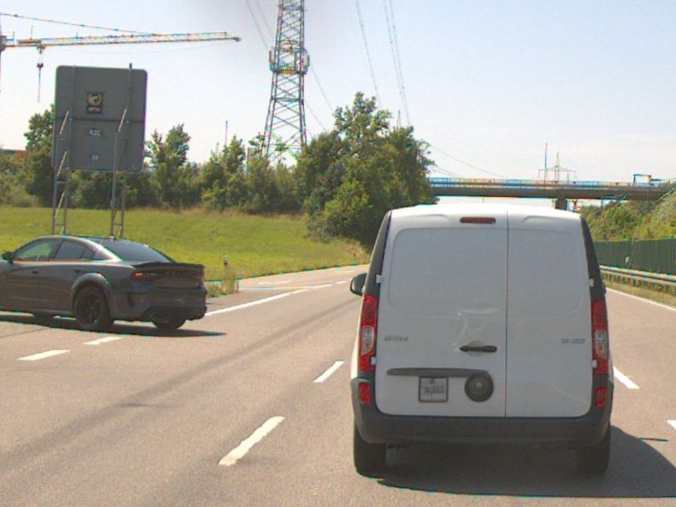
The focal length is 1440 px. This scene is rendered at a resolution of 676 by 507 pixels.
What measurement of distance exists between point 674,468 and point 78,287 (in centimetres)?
1590

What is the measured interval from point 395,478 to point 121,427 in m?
3.40

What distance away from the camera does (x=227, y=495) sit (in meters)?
8.80

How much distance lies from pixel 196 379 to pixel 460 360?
7.60m

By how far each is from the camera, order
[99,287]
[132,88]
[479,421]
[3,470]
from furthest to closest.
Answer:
[132,88]
[99,287]
[3,470]
[479,421]

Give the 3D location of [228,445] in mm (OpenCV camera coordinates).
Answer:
(-819, 1387, 11125)

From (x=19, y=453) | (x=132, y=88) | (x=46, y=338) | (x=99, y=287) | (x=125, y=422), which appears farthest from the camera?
(x=132, y=88)

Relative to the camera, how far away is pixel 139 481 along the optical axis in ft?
30.9

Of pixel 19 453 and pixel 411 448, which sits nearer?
pixel 411 448

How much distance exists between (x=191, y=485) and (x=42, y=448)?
2131mm

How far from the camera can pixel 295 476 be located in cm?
943

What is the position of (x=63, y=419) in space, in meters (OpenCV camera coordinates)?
(-2.30, 1.34, 12.61)

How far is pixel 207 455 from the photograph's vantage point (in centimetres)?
1053

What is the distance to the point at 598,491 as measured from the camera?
897 cm

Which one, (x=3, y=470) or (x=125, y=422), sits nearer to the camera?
(x=3, y=470)

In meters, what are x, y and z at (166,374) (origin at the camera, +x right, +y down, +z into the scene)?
(-1.94, 1.33, 16.92)

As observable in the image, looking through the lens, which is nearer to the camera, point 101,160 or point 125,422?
point 125,422

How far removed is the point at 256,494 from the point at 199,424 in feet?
11.3

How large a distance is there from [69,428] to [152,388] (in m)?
3.26

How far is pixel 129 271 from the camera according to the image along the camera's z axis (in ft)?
77.5

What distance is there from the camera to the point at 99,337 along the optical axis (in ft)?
75.4

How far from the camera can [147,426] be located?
12.2 meters

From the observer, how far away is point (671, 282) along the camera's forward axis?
46268mm
